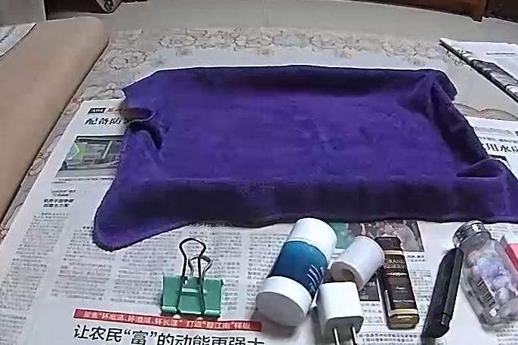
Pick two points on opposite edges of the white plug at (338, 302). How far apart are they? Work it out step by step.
Real size ≈ 4.0 cm
Edges: (337, 281), (342, 340)
Size in pixels = √((342 - 337)² + (340 - 281)²) = 59 px
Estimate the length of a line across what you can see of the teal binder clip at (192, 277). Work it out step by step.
Real size ≈ 4.1 cm
Edges: (165, 275), (221, 280)
Size in pixels = √((221 - 165)² + (280 - 275)²) = 56 px
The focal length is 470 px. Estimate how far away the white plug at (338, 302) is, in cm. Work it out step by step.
Depth = focal length × real size / size in pixels = 470 × 4.0 / 59 = 31.9 cm
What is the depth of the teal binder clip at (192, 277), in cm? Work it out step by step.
Depth = focal length × real size / size in pixels = 470 × 4.1 / 56 = 34.4 cm
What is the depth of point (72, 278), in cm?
34.0
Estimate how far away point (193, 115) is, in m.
0.489
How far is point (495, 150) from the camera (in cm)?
46.4
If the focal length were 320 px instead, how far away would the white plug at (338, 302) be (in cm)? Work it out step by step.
Depth = focal length × real size / size in pixels = 320 × 4.0 / 59 = 21.7 cm
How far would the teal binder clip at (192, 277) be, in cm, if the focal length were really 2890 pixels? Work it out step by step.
Depth = focal length × real size / size in pixels = 2890 × 4.1 / 56 = 211.6 cm
